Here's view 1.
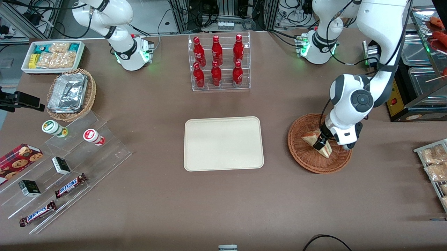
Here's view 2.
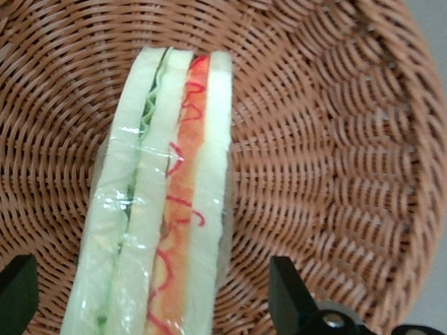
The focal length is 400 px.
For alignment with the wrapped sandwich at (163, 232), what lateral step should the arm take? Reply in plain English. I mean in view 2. Roughly 0.4 centimetres to the right.
